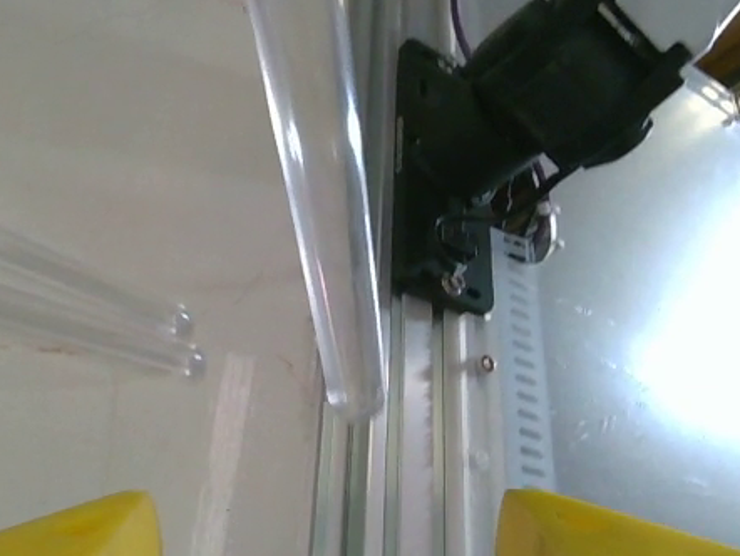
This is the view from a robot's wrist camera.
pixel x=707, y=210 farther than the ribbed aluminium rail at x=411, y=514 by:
338 millimetres.
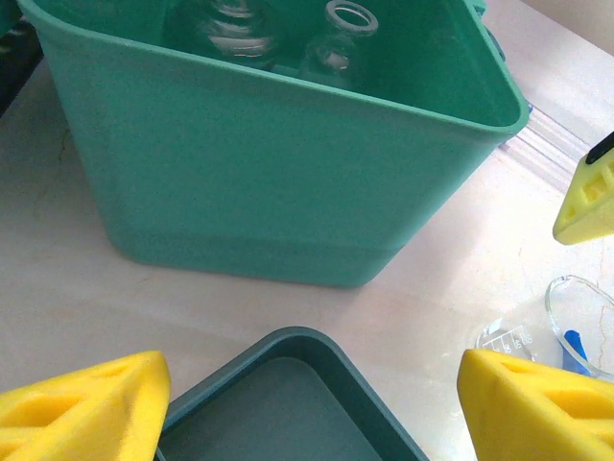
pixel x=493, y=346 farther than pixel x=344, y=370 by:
59 millimetres.
